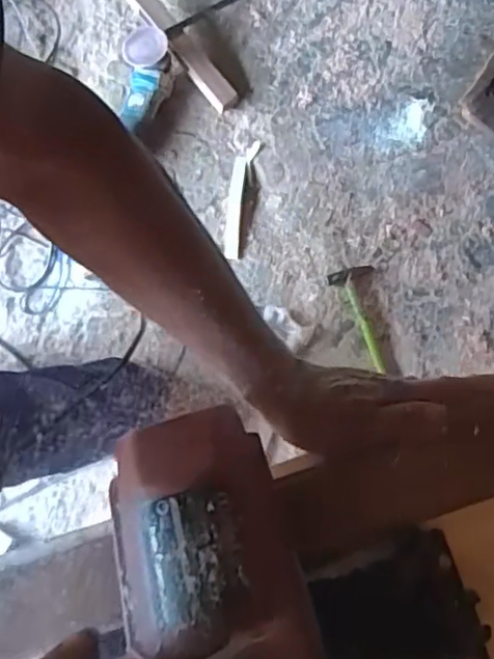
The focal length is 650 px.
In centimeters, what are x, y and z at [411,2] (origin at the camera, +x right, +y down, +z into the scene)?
(35.3, -70.2, 126.0)

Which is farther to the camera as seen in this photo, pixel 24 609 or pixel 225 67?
pixel 225 67

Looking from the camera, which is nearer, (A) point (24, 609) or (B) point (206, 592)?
(B) point (206, 592)

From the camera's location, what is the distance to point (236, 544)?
369 millimetres

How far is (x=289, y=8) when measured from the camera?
1279mm

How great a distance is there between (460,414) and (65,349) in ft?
3.125

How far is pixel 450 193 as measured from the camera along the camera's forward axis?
1.201 meters

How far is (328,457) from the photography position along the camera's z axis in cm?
44.5

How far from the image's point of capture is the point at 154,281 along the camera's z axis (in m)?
0.399

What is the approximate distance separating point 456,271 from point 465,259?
29 mm

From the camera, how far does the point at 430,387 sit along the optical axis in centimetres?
45.5

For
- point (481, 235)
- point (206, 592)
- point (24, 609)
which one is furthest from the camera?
point (481, 235)

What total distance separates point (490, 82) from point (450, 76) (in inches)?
3.16

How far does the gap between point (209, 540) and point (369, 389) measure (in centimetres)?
14.6

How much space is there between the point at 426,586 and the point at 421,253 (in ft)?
2.806

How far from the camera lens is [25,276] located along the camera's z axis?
129.3cm

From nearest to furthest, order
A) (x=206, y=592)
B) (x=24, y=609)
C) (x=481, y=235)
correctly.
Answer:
(x=206, y=592) → (x=24, y=609) → (x=481, y=235)

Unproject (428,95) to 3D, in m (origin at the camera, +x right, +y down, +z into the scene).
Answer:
(0.370, -0.476, 1.227)

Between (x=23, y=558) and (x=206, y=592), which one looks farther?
(x=23, y=558)

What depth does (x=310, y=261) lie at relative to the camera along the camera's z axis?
1.218 meters

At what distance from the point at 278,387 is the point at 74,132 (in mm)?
211

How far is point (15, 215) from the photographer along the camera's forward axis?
1.307 meters

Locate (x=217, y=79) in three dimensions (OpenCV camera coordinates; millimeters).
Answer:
(-60, -513, 1262)
